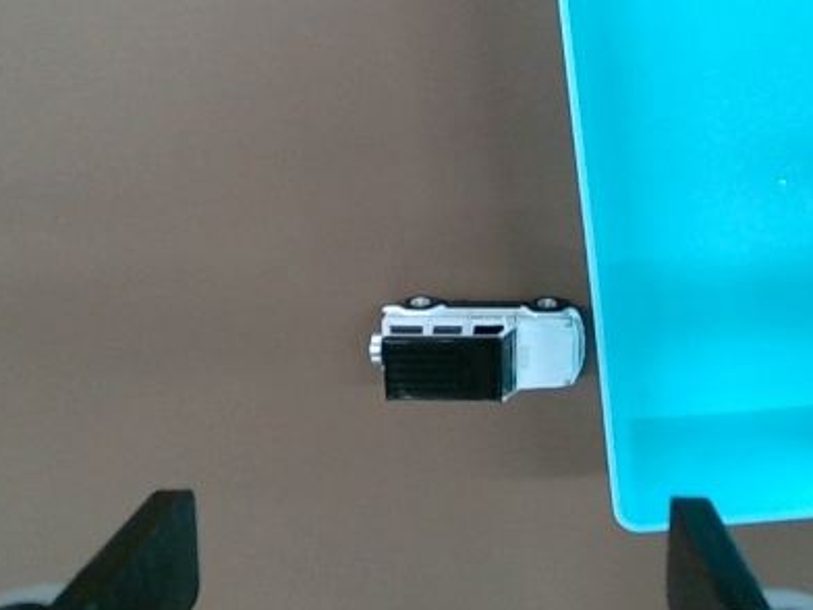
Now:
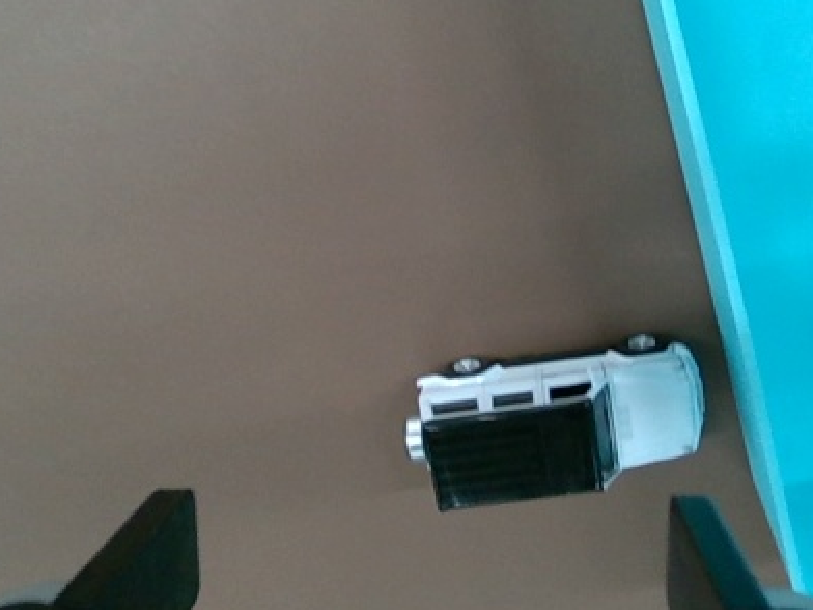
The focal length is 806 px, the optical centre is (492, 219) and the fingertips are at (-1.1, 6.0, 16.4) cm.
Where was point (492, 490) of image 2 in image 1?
[425, 390]
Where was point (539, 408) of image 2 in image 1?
[464, 338]
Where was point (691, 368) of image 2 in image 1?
[578, 326]
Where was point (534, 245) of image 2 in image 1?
[480, 223]
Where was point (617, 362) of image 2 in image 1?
[525, 314]
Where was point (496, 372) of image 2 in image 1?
[440, 309]
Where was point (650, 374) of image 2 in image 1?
[547, 326]
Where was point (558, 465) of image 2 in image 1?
[473, 380]
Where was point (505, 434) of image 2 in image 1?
[438, 353]
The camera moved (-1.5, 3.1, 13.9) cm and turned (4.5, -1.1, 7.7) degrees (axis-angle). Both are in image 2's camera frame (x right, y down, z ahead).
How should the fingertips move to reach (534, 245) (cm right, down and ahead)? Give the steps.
Same point in image 1: (480, 223)
Lens distortion: small
Without the rotation = (480, 223) rotated by (-4.5, 1.1, -7.7) degrees = (500, 287)
Parallax in y = 287 - 245 = 42 px
Pixels from centre = 287 - 219 = 68 px
Depth = (focal length · move down - pixels from centre · move ahead) / parallax = (806 · 3.1 - 68 · 13.9) / 42 = (2498.6 - 945.2) / 42 = 1553.4 / 42 = 37.0 cm
Right of the camera = (x - centre x) · depth / focal length = (534 - 492) · 37.0 / 806 = 1.9 cm
Down from the camera = (y - centre y) · depth / focal length = (245 - 219) · 37.0 / 806 = 1.2 cm
From the fingertips = (right, down, depth) - fingertips = (1.9, 1.2, 37.0) - (-1.1, 6.0, 16.4) = (3.0, -4.8, 20.6) cm
Is that point where the fingertips would close? no
